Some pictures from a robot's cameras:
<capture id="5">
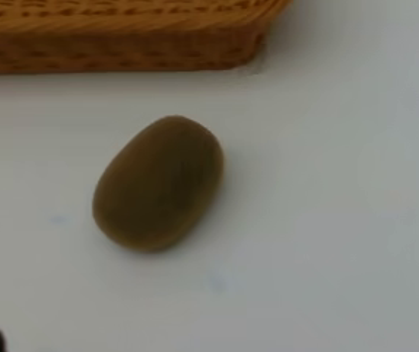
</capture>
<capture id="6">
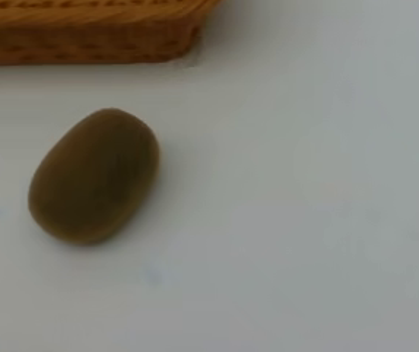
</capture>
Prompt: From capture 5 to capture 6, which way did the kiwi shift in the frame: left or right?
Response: left

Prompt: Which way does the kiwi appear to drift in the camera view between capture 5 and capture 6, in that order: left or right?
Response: left

